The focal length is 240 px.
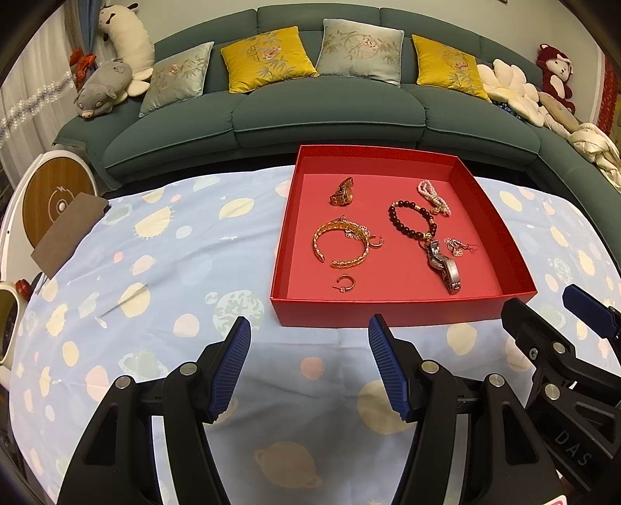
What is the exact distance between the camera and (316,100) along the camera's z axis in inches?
27.94

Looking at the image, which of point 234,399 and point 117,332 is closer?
point 234,399

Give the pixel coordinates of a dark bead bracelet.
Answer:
(412,220)

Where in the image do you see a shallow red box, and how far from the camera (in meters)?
(388, 309), 0.173 meters

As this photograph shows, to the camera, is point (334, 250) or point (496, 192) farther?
point (496, 192)

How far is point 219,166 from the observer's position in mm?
910

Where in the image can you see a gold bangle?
(342,245)

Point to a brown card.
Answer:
[70, 233]

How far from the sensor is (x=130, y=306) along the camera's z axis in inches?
8.52

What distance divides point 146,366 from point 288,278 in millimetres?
167

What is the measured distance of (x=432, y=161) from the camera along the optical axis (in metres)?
0.31

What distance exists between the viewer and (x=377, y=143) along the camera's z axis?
796mm

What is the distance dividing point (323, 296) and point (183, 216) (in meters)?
0.23

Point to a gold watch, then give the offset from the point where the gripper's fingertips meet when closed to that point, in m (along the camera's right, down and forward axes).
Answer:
(342, 193), offset (0.039, -0.119, 0.160)

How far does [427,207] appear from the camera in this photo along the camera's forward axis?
29.2 cm

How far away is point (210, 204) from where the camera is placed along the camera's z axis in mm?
318

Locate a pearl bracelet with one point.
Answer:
[433,196]

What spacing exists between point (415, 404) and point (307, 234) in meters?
0.22

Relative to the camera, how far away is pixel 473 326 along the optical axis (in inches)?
7.31

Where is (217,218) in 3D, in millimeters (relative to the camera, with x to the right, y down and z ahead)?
(-124, -56, 298)

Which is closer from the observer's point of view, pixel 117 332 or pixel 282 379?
pixel 282 379

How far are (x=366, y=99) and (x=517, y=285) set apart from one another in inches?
31.61

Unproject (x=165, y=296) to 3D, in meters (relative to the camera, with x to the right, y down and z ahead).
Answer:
(-0.159, 0.038, 0.225)
